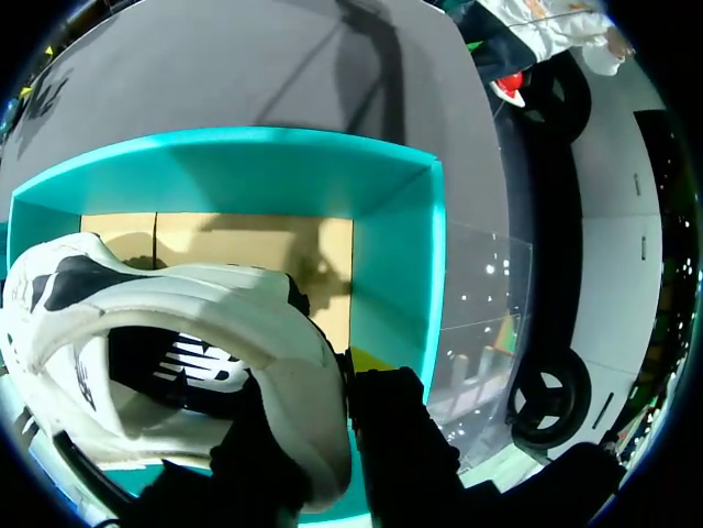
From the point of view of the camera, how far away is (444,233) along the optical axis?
115 millimetres

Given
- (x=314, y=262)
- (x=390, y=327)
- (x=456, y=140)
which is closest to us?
(x=390, y=327)

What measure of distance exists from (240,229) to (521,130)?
241.8 cm

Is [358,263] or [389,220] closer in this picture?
[389,220]

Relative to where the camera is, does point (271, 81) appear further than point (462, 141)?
No

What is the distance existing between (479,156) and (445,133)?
74mm

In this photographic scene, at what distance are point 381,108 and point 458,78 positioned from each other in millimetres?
220

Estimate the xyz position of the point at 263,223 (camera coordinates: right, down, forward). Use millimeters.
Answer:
(-78, -38, 215)

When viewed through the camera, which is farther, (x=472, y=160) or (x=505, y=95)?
(x=505, y=95)

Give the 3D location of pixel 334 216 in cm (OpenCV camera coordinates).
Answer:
(-0.9, -4.6, 22.5)

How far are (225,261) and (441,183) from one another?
0.195 meters

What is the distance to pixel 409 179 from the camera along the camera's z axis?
0.430 feet

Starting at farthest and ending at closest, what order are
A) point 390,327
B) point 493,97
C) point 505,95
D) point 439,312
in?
1. point 493,97
2. point 505,95
3. point 390,327
4. point 439,312

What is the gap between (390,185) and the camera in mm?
142

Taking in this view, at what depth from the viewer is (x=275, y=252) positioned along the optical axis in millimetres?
219

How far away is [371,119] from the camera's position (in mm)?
246

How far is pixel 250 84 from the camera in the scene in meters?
0.203

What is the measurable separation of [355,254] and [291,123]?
162mm

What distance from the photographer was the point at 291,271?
22.4cm

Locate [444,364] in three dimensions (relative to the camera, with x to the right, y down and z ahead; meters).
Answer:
(0.144, 0.145, 0.288)

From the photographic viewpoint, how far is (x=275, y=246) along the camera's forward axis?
0.219m

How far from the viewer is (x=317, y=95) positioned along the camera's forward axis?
22.6 cm

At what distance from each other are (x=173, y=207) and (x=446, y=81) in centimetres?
43.8
